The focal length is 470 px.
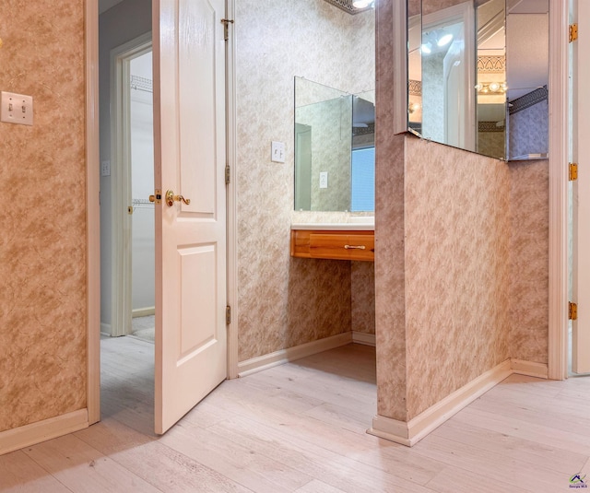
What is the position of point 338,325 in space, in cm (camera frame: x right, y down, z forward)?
(28, 51, 301)

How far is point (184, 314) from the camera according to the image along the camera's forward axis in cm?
183

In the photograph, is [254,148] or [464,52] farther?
[254,148]

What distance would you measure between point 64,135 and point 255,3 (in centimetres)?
131

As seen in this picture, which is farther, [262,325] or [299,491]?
[262,325]

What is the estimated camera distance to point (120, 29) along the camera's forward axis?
3309 mm

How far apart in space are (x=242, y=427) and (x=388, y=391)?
22.0 inches

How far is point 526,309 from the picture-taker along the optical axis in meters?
2.37

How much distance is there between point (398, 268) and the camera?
1603 mm

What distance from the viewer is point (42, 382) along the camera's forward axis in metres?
1.65

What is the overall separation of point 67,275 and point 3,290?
22cm

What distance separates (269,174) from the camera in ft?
8.29

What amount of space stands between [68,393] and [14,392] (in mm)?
188

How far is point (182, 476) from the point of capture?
1380 millimetres

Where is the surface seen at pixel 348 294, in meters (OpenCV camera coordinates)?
(0.36, 0.32, 3.08)

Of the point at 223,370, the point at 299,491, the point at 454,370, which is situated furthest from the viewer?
the point at 223,370

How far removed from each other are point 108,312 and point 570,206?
2.96 metres

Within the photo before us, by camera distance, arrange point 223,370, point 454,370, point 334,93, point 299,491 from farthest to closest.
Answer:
point 334,93 → point 223,370 → point 454,370 → point 299,491

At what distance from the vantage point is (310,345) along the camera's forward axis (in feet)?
9.09

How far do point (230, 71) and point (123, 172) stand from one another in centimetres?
138

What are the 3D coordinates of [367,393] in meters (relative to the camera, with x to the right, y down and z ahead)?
(0.33, 0.66, 2.10)

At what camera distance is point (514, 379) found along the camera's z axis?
2.29 meters

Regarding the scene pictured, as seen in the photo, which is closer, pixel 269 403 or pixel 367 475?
pixel 367 475
